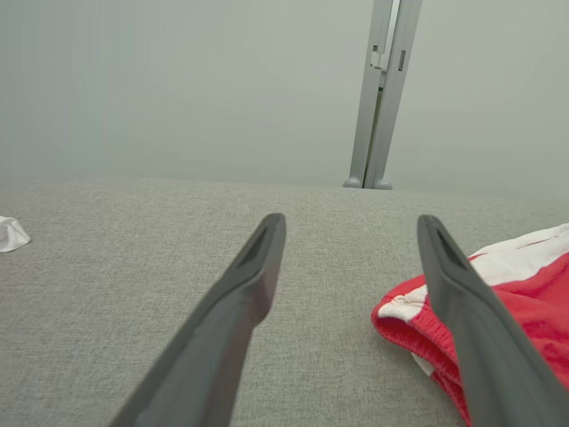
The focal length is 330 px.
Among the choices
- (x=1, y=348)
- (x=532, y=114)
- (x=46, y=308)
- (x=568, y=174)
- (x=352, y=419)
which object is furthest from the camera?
(x=568, y=174)

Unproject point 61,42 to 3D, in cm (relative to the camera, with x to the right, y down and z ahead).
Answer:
(-36.9, -28.5, 59.2)

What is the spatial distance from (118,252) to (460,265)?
25.9 centimetres

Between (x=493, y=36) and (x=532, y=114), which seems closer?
(x=493, y=36)

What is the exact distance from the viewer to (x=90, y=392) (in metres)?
0.18

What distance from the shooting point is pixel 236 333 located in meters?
0.07

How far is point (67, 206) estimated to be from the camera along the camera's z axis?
33.3cm

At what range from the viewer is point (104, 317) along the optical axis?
221 millimetres

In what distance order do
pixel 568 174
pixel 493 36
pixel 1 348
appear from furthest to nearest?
pixel 568 174 > pixel 493 36 > pixel 1 348

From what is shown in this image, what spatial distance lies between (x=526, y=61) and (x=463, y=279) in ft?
2.28

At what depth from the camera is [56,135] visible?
68.5 centimetres

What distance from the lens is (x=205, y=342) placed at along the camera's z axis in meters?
0.07

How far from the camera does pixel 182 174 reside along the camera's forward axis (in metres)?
0.71

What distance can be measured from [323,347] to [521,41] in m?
0.66

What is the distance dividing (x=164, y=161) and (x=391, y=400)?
2.100 feet

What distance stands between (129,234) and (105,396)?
0.463 feet

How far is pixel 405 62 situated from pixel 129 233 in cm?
52.9

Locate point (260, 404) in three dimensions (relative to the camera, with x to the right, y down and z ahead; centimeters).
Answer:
(-1.2, 9.9, 17.4)

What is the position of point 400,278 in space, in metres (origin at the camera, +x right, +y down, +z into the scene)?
(0.089, 0.050, 0.244)

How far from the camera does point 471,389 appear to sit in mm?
63

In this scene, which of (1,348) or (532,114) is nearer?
(1,348)

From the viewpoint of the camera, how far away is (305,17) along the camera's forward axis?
539mm

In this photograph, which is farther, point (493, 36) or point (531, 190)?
point (531, 190)
